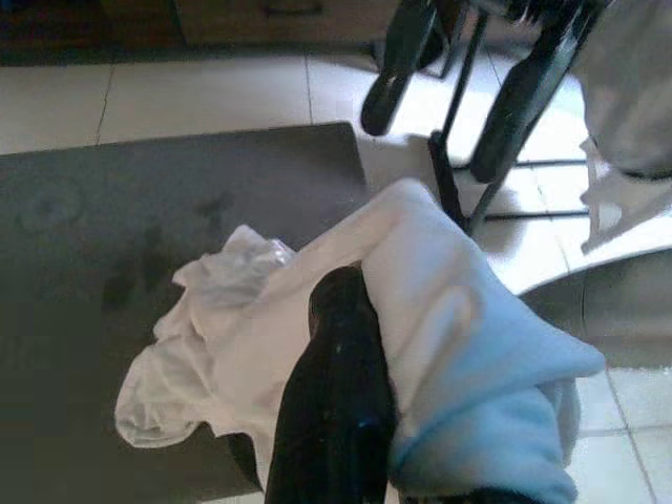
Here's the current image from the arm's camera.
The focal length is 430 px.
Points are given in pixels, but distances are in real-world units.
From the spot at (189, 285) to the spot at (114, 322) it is 151 millimetres.
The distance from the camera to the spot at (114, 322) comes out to 485 millimetres.
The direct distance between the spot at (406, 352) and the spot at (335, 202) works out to 503 millimetres.
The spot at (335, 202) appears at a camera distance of 562 millimetres.
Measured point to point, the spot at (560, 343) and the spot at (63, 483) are 511 millimetres apart.
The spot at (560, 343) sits 67 millimetres from the camera.
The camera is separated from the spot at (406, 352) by 66 millimetres.
